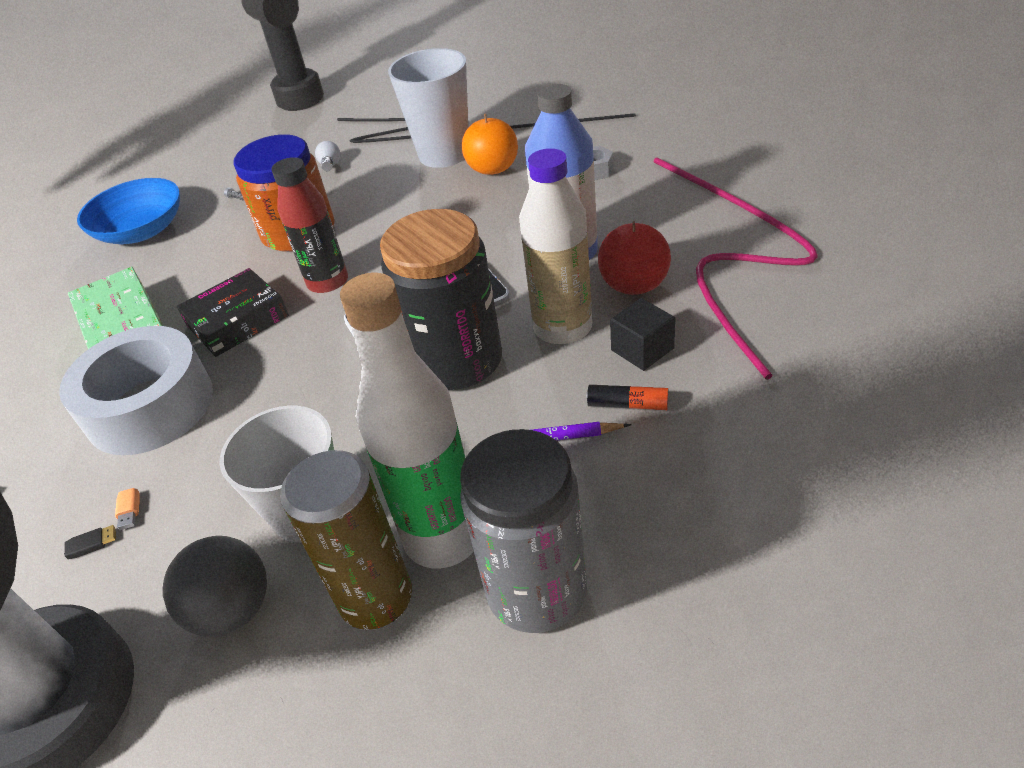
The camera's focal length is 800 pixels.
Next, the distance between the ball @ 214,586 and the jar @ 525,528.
216 millimetres
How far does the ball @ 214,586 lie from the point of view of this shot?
516 millimetres
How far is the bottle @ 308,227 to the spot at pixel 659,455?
399 millimetres
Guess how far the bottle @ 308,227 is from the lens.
769 millimetres
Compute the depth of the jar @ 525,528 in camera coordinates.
449 millimetres
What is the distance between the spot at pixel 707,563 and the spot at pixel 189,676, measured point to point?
359 millimetres
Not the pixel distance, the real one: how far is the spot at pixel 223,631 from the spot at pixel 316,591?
69 millimetres
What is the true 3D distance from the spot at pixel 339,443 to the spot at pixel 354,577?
195 millimetres
